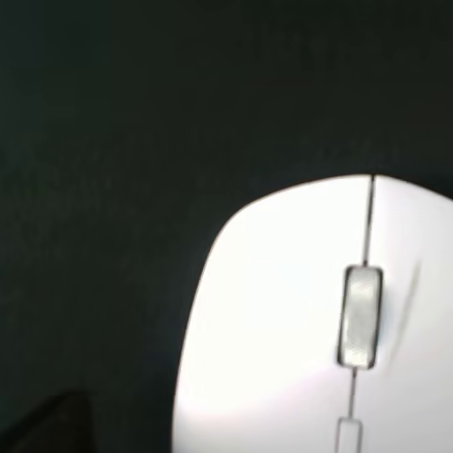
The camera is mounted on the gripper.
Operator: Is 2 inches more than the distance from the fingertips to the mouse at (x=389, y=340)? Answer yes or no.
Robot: yes
